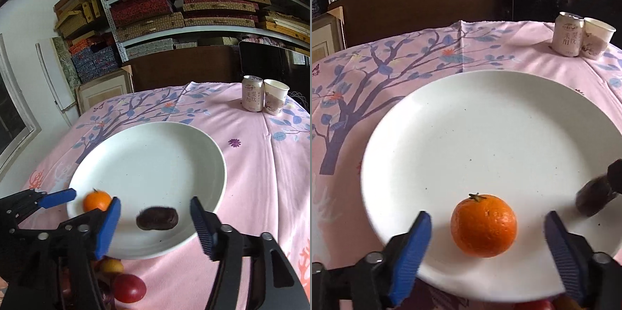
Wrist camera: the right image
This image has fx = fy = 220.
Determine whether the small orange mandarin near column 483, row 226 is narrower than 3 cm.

Nope

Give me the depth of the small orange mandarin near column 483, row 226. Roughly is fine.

13 cm

